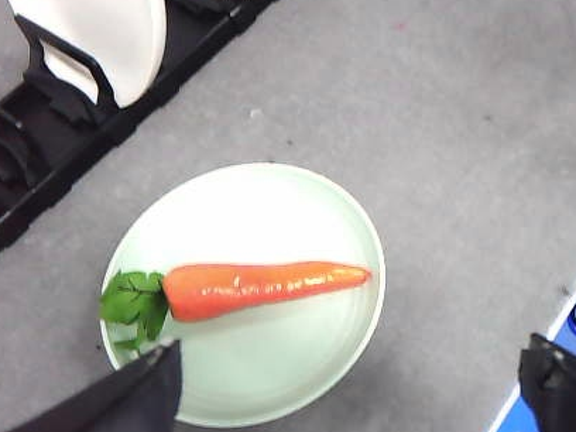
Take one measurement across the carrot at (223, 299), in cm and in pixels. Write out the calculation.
Actual size ≈ 17.8 cm
Opposite edges: (99, 314), (360, 284)
Size in the image = √((360 − 99)² + (314 − 284)²) = 263 px
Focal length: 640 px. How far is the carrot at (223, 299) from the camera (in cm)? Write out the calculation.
Depth = focal length × actual size / size in the image = 640 × 17.8 / 263 = 43.3 cm
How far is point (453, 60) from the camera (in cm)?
56.3
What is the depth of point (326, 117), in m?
0.544
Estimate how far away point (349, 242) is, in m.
0.470
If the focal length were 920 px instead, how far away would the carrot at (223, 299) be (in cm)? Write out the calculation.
Depth = focal length × actual size / size in the image = 920 × 17.8 / 263 = 62.3 cm
